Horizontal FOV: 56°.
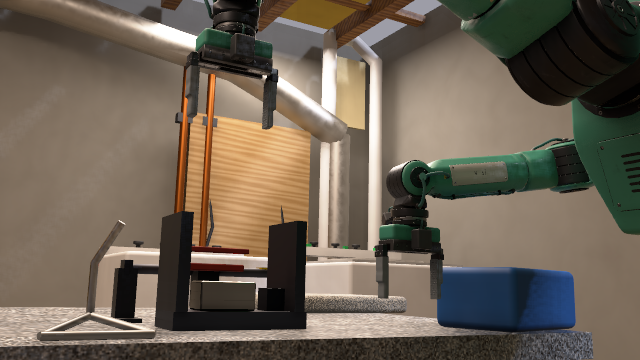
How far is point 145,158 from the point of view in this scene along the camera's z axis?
13.112 ft

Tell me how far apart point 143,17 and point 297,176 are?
147.3 cm

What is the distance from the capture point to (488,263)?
3.632 metres

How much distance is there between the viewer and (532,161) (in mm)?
1191

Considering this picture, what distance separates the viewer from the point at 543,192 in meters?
3.331

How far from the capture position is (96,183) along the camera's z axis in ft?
12.530

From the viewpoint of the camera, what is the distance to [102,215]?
3810 millimetres

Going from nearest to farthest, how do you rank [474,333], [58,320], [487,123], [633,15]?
[633,15]
[474,333]
[58,320]
[487,123]

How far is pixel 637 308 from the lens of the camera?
2788 mm

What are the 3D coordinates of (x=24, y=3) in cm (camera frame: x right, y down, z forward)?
(-170.9, -102.1, 345.4)

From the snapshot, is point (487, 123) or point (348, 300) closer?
point (348, 300)

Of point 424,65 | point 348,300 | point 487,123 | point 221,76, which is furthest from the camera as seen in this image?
point 424,65

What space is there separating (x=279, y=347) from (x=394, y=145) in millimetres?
3860

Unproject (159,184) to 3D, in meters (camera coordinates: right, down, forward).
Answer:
(-1.080, 0.030, 4.018)

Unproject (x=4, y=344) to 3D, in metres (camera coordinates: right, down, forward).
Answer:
(-0.367, 0.192, 0.696)

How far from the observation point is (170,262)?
0.992 meters

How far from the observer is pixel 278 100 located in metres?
4.191

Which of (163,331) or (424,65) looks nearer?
(163,331)

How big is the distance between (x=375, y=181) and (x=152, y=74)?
1755 mm

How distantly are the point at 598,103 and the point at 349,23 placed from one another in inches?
151.84

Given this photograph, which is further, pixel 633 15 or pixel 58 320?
pixel 58 320

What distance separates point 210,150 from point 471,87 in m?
1.772

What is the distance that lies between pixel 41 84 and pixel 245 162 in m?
1.368
